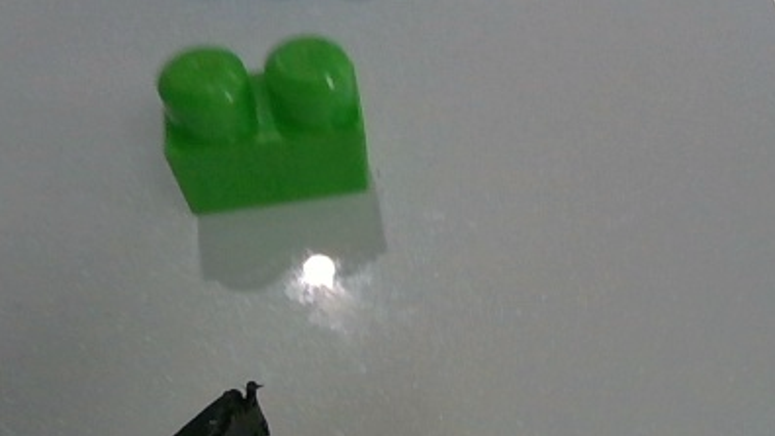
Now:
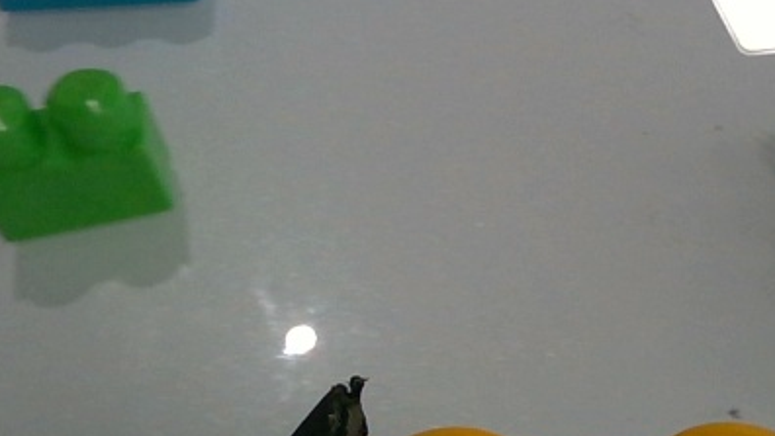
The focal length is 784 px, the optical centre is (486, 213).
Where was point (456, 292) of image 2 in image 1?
[674, 309]
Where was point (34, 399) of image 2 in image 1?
hidden
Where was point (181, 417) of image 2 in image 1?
[391, 427]
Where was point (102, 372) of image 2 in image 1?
[303, 369]
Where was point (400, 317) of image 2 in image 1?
[616, 333]
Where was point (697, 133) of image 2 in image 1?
out of view
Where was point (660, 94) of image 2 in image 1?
out of view
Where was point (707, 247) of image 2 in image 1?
out of view
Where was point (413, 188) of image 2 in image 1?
[619, 186]
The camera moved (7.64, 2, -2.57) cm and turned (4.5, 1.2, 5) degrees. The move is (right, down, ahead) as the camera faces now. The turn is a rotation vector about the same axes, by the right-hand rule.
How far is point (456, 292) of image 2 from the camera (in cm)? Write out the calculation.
Match in image 1: (674, 309)
Lens distortion: small
Corrected for the turn = (674, 309) rotated by (-4.5, -1.2, -5) degrees = (669, 355)
Disparity in x = 669 - 456 = 213 px
Pixels from centre = 669 - 486 = 183 px
Depth = (focal length * move right - pixels from centre * move ahead) / disparity = (784 * 7.64 - 183 * (-2.57)) / 213 = (5989.76 - (-470.31)) / 213 = 6460.07 / 213 = 30.3 cm
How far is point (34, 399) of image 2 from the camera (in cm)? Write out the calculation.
Match in image 1: hidden, so can't triangulate
Depth: about 26.8 cm
